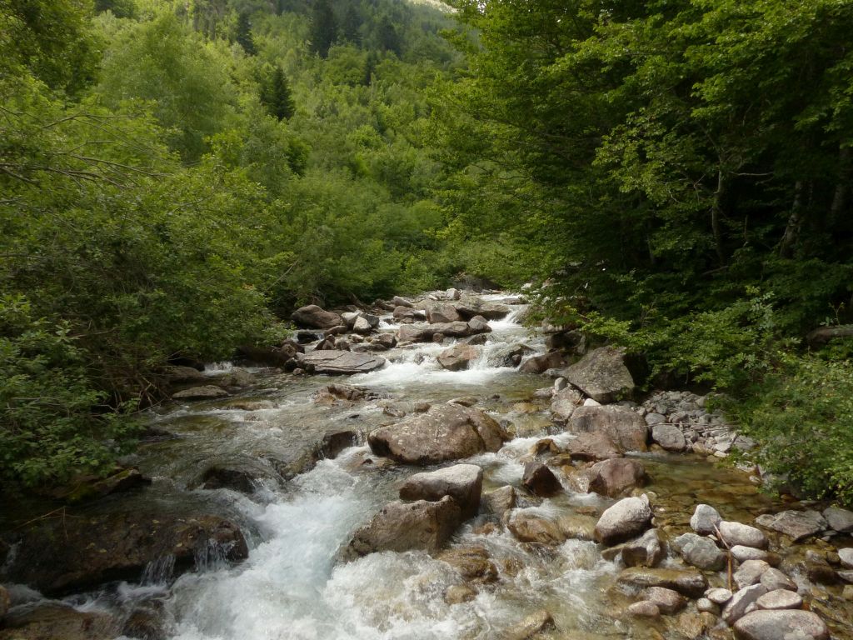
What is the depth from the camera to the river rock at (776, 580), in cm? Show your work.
Edge pixels: (760, 583), (794, 584)
Physical size across the view ~ 32.2 cm
Size in the image = sqrt((794 - 760)**2 + (584 - 583)**2) = 34 px
Focal length ~ 470 px
Depth = focal length * physical size / size in the image = 470 * 32.2 / 34 = 445.1 cm
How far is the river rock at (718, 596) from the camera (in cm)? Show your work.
Edge pixels: (704, 594), (732, 596)
Physical size across the view ~ 26.4 cm
Size in the image = sqrt((732 - 704)**2 + (596 - 594)**2) = 28 px
Depth = focal length * physical size / size in the image = 470 * 26.4 / 28 = 443.1 cm
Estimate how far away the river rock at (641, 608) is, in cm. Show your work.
Edge pixels: (626, 608), (659, 608)
Physical size across the view ~ 30.8 cm
Size in the image = 659 - 626 = 33 px
Depth = focal length * physical size / size in the image = 470 * 30.8 / 33 = 438.7 cm
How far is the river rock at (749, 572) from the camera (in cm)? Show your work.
Edge pixels: (733, 577), (770, 566)
Physical size across the view ~ 37.5 cm
Size in the image = sqrt((770 - 733)**2 + (577 - 566)**2) = 39 px
Depth = focal length * physical size / size in the image = 470 * 37.5 / 39 = 451.9 cm
